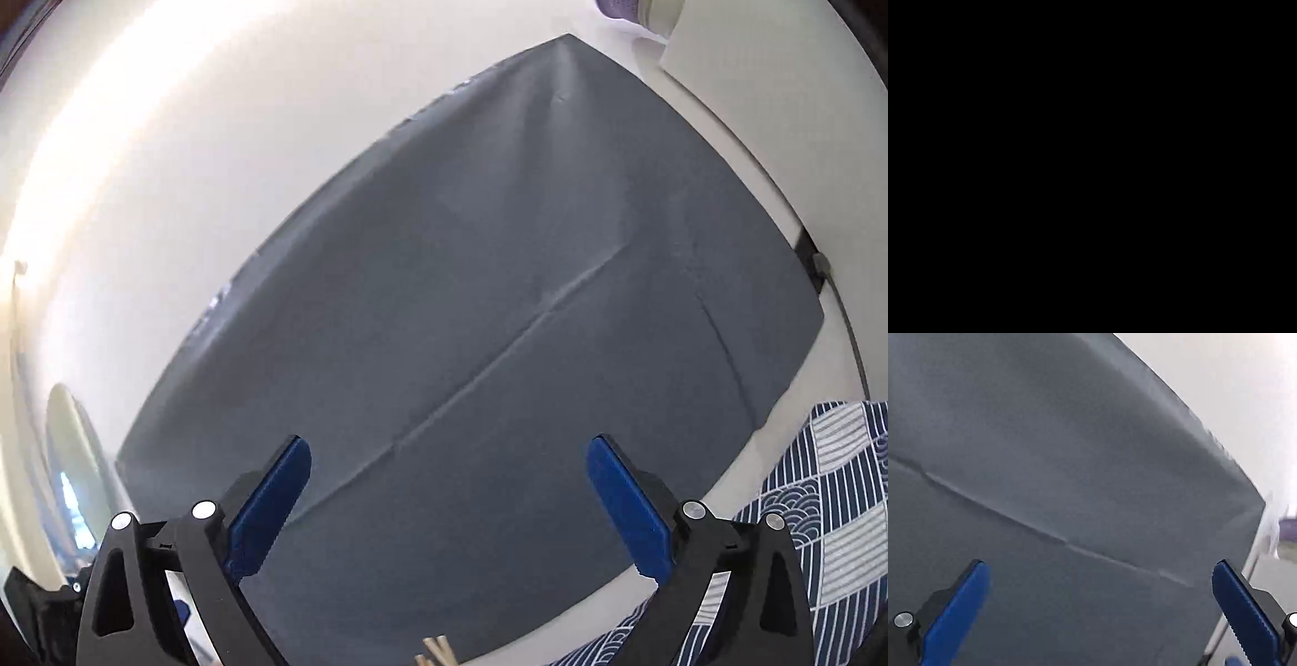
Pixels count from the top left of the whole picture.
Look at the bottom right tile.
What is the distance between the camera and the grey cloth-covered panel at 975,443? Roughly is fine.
It's roughly 12 in from the lens.

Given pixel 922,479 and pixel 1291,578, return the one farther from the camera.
pixel 1291,578

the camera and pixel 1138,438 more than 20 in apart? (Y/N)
N

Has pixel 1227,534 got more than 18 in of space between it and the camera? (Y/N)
Y

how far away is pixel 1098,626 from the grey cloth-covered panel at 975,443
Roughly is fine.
Estimated: 14 in.

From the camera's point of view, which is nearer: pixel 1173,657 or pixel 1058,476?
pixel 1058,476

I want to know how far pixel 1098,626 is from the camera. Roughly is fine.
Around 17 in.

